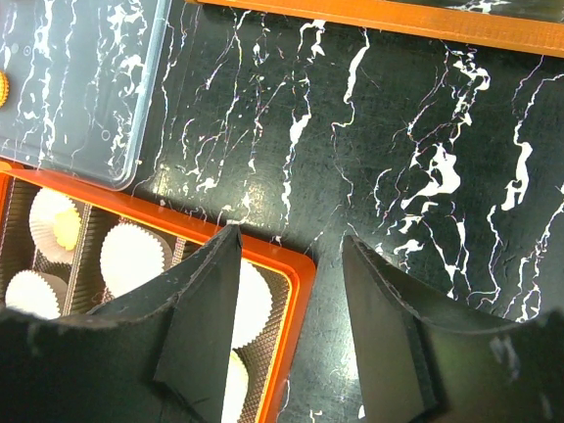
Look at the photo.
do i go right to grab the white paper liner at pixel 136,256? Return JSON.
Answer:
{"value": false}
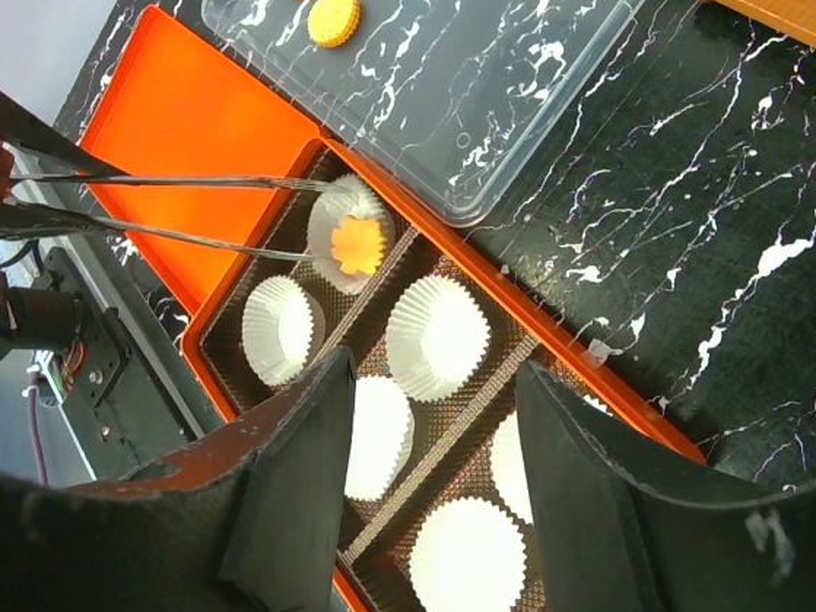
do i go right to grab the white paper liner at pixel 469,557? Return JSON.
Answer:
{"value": true}
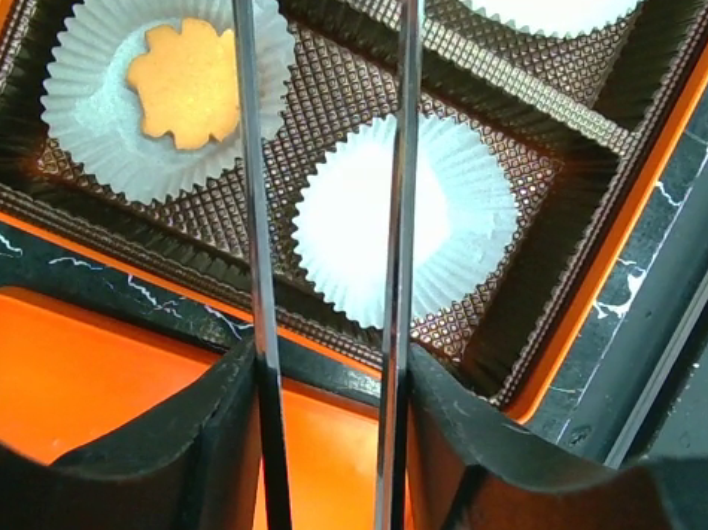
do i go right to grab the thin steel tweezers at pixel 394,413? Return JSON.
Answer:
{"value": true}
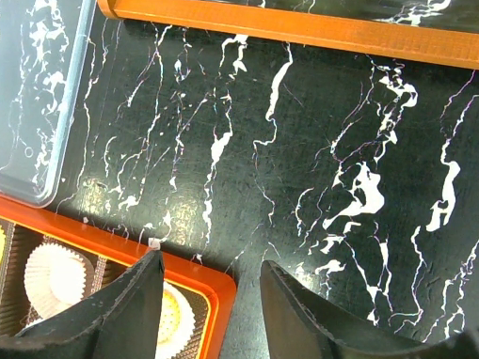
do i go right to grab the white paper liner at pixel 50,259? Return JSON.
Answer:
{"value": false}
